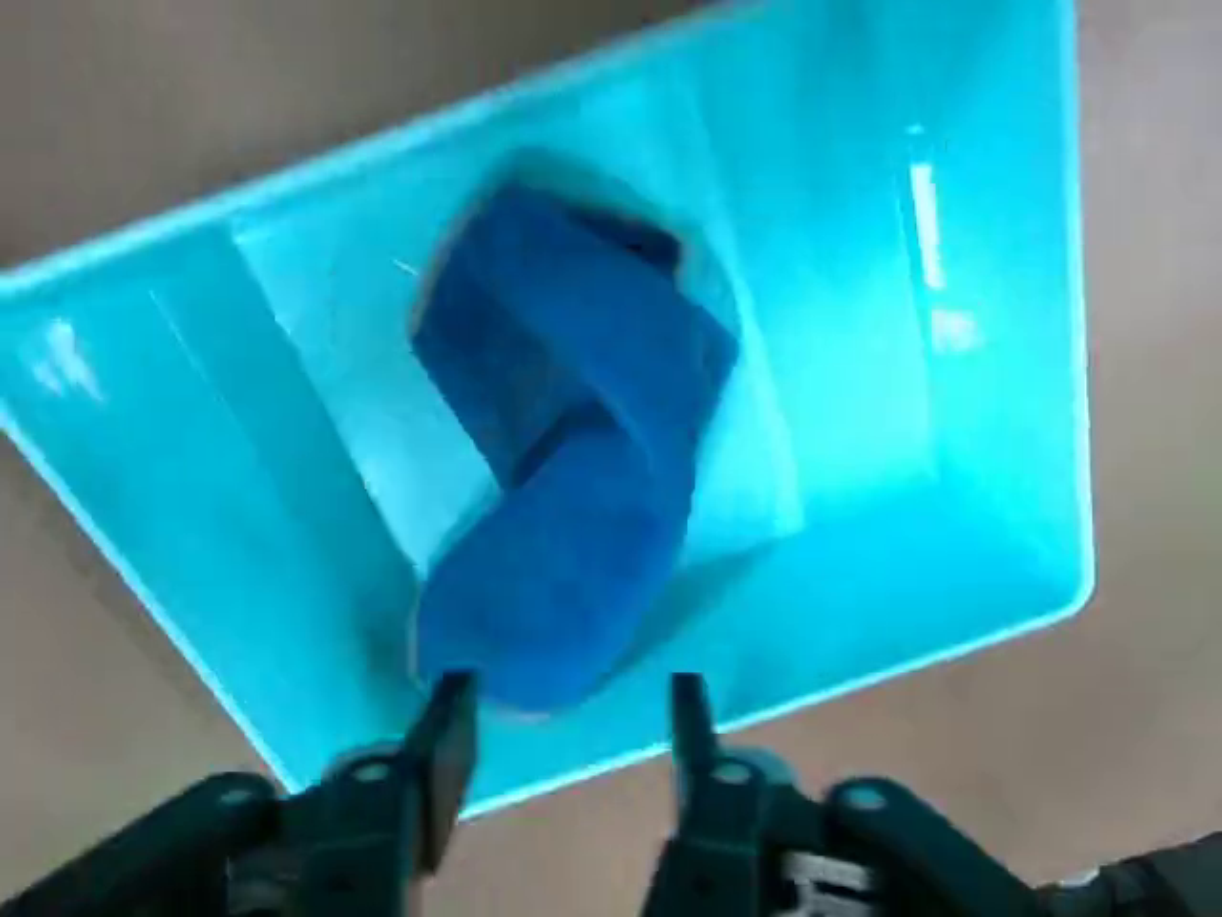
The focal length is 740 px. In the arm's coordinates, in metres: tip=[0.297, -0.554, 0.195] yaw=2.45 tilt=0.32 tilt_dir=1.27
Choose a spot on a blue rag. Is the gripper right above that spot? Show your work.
Blue rag: at (558, 335)
Spot straight below the gripper: (547, 419)
Offset right in the image: about 0.006 m
Offset up in the image: about 0.041 m
Image right, in the arm's axes = (cos(yaw), sin(yaw)) = (cos(2.45), sin(2.45)) = (-0.770, 0.638)
Image up, in the arm's axes = (-sin(yaw), cos(yaw)) = (-0.638, -0.770)
Move = offset right * image right + offset up * image up = 0.006 * (-0.770, 0.638) + 0.041 * (-0.638, -0.770) = (-0.031, -0.028) m
Target = tip + move = (0.297, -0.554) + (-0.031, -0.028) = (0.266, -0.582) m
Distance to move = sqrt((-0.031)^2 + (-0.028)^2) = 0.042 m
Lined up (within 0.02 m)? 0.042 >= 0.02, so no
